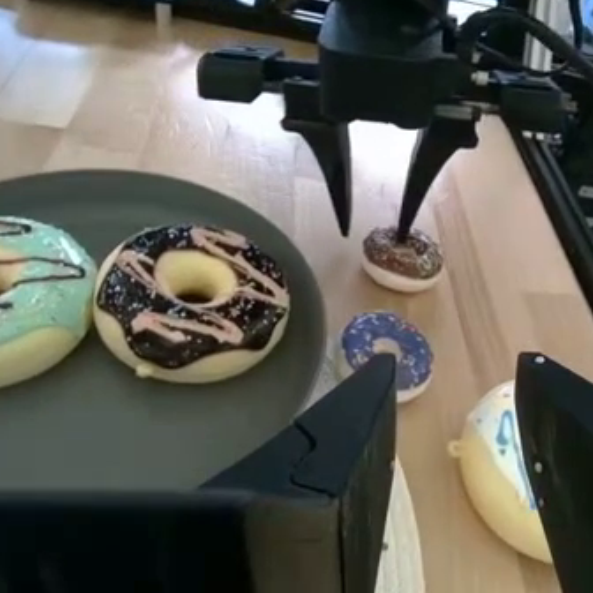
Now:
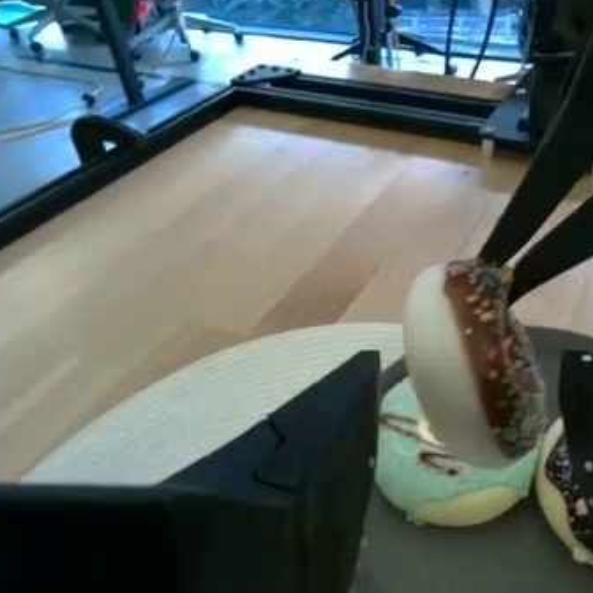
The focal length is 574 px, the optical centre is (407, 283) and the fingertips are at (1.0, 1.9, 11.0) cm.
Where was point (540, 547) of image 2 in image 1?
[114, 381]
